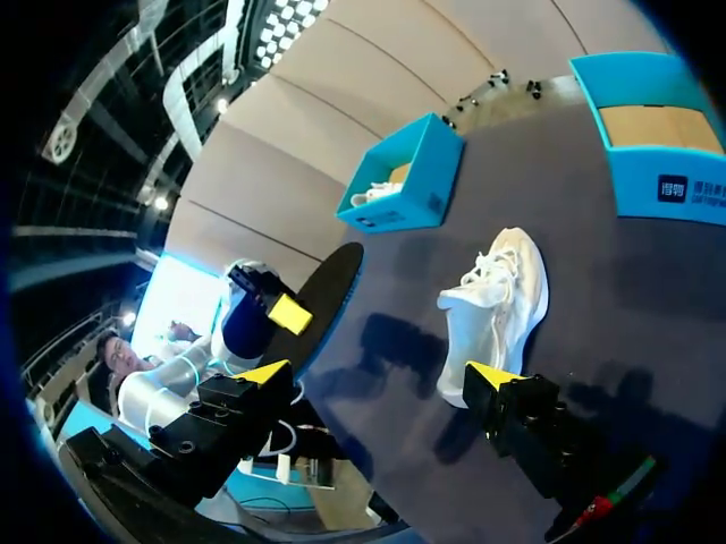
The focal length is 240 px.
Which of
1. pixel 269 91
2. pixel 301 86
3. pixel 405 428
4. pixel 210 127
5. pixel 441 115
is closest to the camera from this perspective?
pixel 405 428

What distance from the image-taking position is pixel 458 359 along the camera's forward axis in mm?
313

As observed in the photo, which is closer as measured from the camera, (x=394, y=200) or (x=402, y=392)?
(x=402, y=392)

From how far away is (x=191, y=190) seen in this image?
1.377 m

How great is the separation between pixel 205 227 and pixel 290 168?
850 mm

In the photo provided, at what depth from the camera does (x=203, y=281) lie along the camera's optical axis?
1522 mm

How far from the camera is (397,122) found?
2084 millimetres

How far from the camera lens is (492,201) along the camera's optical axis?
0.452 metres

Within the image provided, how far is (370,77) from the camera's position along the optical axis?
170.3cm

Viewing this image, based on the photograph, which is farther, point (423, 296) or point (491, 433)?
point (423, 296)

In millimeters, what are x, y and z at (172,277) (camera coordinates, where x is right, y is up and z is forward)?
(-1595, 16, 1344)

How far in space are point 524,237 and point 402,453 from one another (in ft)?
1.506

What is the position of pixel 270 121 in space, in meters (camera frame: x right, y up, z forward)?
(-0.875, 1.274, 1.481)

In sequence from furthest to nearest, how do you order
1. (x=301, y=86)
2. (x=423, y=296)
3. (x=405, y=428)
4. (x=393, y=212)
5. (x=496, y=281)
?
(x=301, y=86)
(x=393, y=212)
(x=423, y=296)
(x=405, y=428)
(x=496, y=281)

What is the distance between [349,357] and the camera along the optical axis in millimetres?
662

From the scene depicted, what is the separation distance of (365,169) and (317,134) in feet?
4.300

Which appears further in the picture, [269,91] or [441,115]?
[441,115]

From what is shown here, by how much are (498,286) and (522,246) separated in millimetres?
95

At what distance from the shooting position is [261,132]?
1.441 m

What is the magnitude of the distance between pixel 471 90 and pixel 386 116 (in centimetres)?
105.4

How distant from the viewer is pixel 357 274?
0.634 feet

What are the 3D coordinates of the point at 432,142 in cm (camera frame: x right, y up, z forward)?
(13.7, 34.9, 52.7)

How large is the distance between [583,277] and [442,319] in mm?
279
